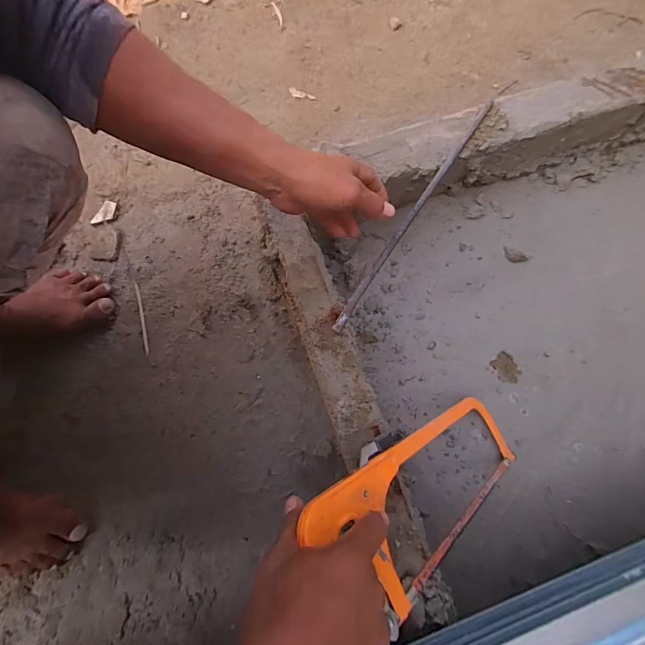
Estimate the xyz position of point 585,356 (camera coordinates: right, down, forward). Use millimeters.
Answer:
(430, 56, 600)

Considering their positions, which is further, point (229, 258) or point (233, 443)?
point (229, 258)

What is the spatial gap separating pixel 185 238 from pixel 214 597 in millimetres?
549

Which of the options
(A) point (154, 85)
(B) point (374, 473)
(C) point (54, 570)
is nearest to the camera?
(A) point (154, 85)

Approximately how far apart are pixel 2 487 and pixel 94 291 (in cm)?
30.9

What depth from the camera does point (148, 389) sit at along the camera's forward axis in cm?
58.8

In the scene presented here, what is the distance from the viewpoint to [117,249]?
0.637 metres

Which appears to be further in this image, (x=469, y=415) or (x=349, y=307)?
(x=469, y=415)

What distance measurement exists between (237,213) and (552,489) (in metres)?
0.667

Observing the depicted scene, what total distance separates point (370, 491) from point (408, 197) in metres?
0.451

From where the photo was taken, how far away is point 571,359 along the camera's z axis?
0.601 metres

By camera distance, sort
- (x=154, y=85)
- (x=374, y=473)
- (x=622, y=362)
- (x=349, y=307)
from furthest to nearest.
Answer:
(x=622, y=362) > (x=349, y=307) > (x=374, y=473) > (x=154, y=85)

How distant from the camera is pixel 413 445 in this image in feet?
1.374

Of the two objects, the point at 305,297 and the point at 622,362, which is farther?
the point at 622,362

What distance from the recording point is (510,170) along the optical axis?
0.627m

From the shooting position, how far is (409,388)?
0.594m

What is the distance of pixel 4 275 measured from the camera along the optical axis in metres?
0.327

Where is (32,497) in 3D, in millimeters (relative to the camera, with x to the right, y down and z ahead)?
(-421, 253, 541)

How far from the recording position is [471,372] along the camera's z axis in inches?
23.69

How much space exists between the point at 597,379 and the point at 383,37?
2.454 feet

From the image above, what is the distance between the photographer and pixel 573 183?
657mm

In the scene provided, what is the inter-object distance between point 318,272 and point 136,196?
1.330 ft

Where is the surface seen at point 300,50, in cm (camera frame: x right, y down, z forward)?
(-4.3, -52.7, 71.4)
